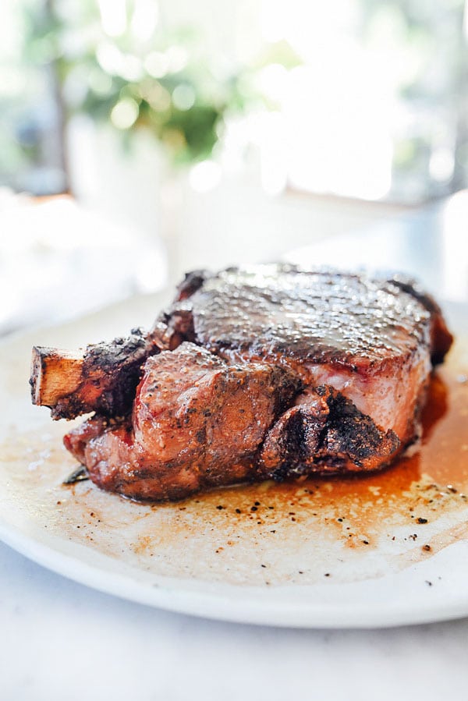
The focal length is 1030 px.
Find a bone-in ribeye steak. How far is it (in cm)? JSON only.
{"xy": [256, 382], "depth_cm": 40.2}
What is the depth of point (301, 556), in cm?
36.7
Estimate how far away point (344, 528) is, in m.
0.38
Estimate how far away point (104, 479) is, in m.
0.40
